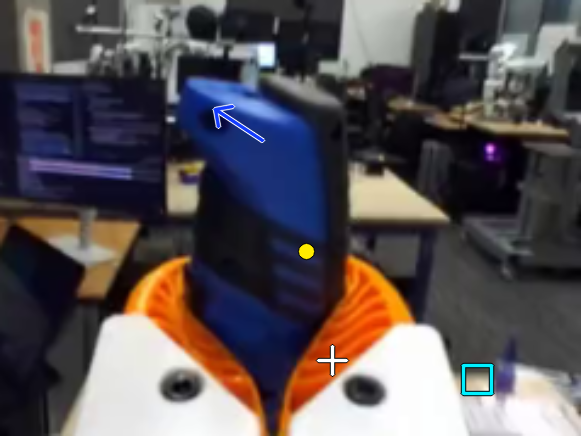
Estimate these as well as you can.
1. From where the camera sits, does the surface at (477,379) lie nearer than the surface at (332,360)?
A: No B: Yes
A: No
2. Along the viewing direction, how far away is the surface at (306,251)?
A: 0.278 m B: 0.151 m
B: 0.151 m
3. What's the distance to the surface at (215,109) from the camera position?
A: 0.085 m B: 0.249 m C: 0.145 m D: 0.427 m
C: 0.145 m
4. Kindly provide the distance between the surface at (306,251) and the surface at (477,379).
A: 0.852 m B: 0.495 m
A: 0.852 m
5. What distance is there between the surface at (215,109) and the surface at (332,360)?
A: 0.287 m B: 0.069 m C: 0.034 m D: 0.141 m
B: 0.069 m
